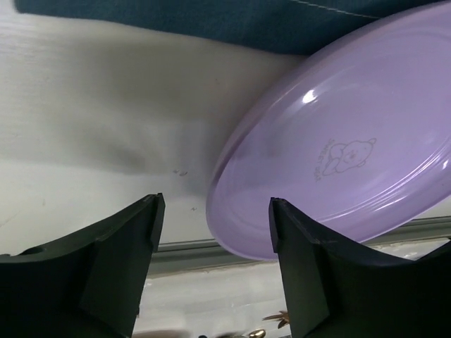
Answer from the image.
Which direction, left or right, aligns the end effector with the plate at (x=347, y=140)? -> From what I can see, right.
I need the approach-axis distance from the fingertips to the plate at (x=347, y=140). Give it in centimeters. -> 4cm along the approach axis.
